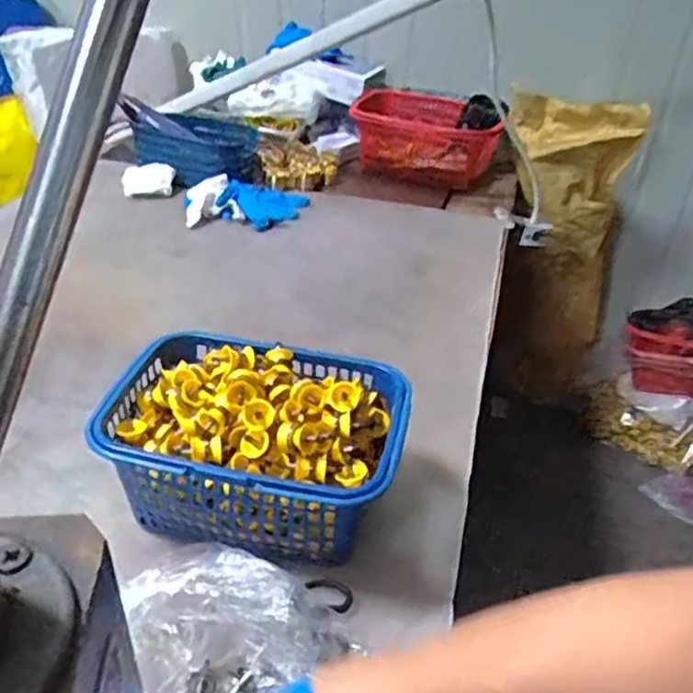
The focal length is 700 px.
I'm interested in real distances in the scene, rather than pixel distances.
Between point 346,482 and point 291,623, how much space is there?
121mm

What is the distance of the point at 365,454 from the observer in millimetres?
624

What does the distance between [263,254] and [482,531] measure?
96.9 cm

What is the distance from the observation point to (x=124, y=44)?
0.16 m

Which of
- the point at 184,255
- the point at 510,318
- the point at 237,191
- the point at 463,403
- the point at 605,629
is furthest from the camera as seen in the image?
the point at 510,318

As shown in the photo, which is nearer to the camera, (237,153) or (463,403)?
(463,403)

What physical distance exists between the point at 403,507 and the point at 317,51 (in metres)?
1.08

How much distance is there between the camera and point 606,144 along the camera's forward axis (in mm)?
1350

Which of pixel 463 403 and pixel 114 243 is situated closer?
pixel 463 403

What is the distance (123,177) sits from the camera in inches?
45.91

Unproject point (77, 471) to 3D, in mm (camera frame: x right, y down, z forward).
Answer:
(-245, 114, 642)

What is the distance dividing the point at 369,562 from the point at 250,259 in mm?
534

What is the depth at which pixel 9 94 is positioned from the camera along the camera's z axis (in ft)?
4.71

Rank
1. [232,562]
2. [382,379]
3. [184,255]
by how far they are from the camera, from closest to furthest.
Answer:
[232,562] < [382,379] < [184,255]

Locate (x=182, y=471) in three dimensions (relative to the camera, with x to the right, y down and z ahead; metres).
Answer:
(-0.122, 0.093, 0.524)

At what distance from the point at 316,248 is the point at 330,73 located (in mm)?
565

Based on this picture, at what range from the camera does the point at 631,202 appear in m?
1.52

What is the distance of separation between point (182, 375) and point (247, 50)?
4.325ft

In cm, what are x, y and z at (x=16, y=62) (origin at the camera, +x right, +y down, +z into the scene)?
(-65.2, -56.1, 138.9)

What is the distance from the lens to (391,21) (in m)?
1.24

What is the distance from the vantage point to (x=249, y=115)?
1393 mm

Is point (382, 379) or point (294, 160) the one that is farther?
point (294, 160)

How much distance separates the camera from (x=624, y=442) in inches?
63.26
